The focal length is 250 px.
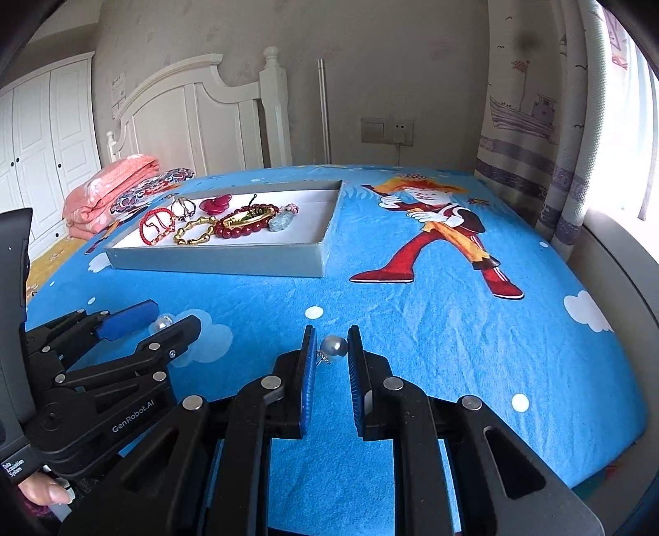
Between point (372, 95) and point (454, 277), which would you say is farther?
point (372, 95)

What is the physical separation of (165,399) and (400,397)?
100 mm

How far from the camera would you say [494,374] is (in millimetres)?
119

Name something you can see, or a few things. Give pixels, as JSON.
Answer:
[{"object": "white wardrobe", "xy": [45, 136]}]

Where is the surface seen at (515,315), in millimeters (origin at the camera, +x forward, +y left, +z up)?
(153, -139, -32)

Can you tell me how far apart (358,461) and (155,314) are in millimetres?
184

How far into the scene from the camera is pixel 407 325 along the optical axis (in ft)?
0.519

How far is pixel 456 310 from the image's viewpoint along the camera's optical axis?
6.49 inches

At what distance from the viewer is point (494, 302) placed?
6.56 inches

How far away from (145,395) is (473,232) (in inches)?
12.52

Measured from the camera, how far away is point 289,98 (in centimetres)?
74.7

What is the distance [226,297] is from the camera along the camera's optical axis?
7.54 inches

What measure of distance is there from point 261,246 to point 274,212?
104 mm

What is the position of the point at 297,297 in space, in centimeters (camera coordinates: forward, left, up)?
(18.7, 2.5, -1.8)

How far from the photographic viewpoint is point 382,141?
2.443ft

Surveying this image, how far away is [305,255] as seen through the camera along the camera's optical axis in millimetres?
191

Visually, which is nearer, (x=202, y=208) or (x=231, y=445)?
(x=231, y=445)
